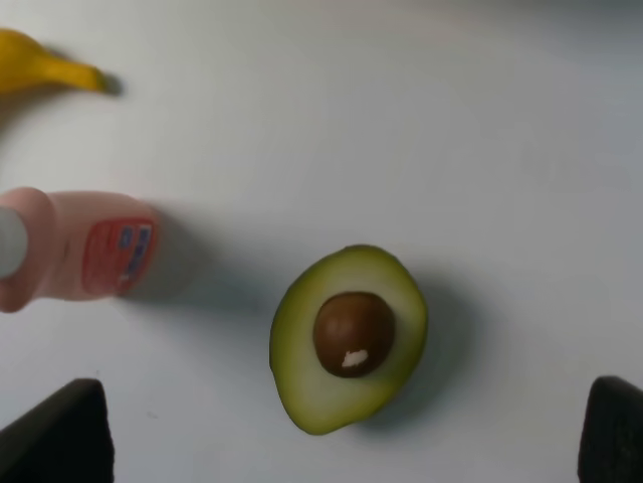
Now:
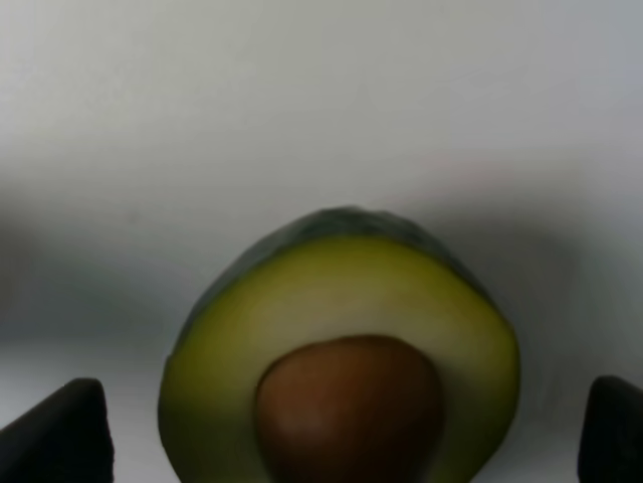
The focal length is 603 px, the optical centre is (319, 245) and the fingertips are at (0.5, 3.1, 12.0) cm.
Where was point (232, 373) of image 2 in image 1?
[308, 308]
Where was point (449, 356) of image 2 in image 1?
[399, 310]
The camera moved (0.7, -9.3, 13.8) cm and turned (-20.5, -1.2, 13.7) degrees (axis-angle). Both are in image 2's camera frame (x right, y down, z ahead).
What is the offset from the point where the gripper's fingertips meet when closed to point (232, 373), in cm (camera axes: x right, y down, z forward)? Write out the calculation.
Same point in image 1: (308, 308)
Lens distortion: small
With the camera's turn undone = (308, 308) rotated by (20.5, 1.2, -13.7) degrees = (310, 90)
Disparity in y = 90 - 373 = -283 px
Pixels from centre = 90 - 245 = -155 px
Depth = (focal length · move down - pixels from centre · move ahead) / disparity = (603 · (-9.3) - (-155) · 13.8) / (-283) = (-5607.9 - (-2139)) / (-283) = -3468.9 / (-283) = 12.3 cm
Right of the camera = (x - centre x) · depth / focal length = (232 - 319) · 12.3 / 603 = -1.8 cm
Down from the camera = (y - centre y) · depth / focal length = (373 - 245) · 12.3 / 603 = 2.6 cm
From the fingertips = (right, down, depth) - fingertips = (-1.8, 2.6, 12.3) - (0.5, 3.1, 12.0) = (-2.3, -0.5, 0.3) cm
If I closed now, would that point be between the fingertips? maybe
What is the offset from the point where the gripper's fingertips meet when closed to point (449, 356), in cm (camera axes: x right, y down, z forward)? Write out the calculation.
Same point in image 1: (399, 310)
Lens distortion: small
With the camera's turn undone = (399, 310) rotated by (20.5, 1.2, -13.7) degrees = (402, 69)
Disparity in y = 69 - 356 = -287 px
Pixels from centre = 69 - 245 = -176 px
Depth = (focal length · move down - pixels from centre · move ahead) / disparity = (603 · (-9.3) - (-176) · 13.8) / (-287) = (-5607.9 - (-2428.8)) / (-287) = -3179.1 / (-287) = 11.1 cm
Right of the camera = (x - centre x) · depth / focal length = (449 - 319) · 11.1 / 603 = 2.4 cm
Down from the camera = (y - centre y) · depth / focal length = (356 - 245) · 11.1 / 603 = 2.0 cm
From the fingertips = (right, down, depth) - fingertips = (2.4, 2.0, 11.1) - (0.5, 3.1, 12.0) = (1.9, -1.1, -0.9) cm
If I closed now, would that point be between the fingertips? maybe
